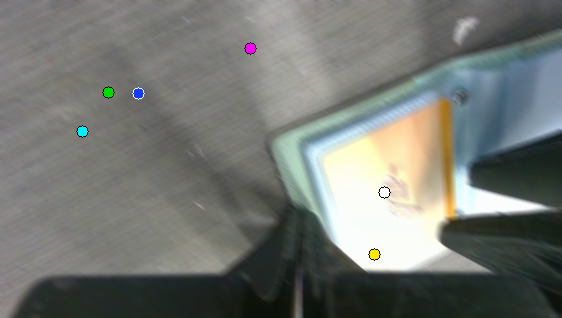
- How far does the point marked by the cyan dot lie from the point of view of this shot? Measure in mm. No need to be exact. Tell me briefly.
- It's 110 mm away.
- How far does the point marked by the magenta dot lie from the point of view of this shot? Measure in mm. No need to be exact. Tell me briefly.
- I'd say 111 mm.
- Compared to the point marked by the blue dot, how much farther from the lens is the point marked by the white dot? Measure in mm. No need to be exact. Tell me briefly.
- Around 39 mm deeper.
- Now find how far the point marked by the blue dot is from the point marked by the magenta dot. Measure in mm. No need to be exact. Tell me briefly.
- roughly 35 mm
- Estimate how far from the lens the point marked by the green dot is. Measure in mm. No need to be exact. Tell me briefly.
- The depth is 106 mm.
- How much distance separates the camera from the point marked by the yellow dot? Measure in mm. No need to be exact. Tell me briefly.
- That's 165 mm.
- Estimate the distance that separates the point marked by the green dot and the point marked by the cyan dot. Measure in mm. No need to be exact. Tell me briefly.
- Looks like 15 mm.
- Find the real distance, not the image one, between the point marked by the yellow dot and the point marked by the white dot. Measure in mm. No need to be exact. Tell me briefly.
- 35 mm or so.
